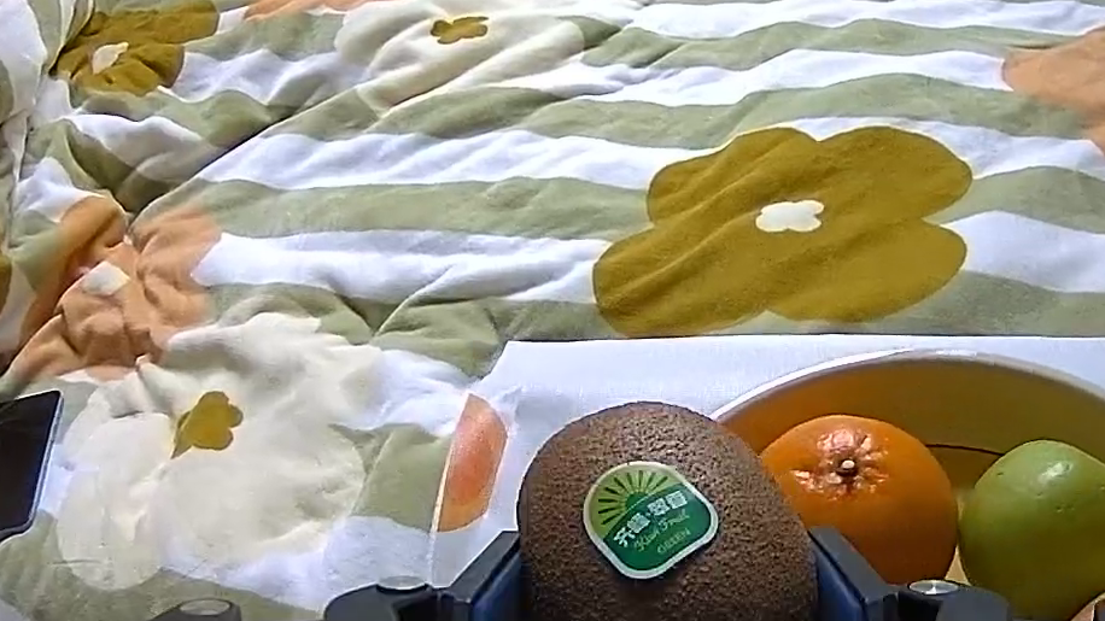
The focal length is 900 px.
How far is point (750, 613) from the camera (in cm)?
13.1
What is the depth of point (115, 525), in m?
0.508
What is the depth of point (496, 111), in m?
0.825
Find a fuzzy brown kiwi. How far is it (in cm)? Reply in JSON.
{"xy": [668, 567], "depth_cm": 13.2}
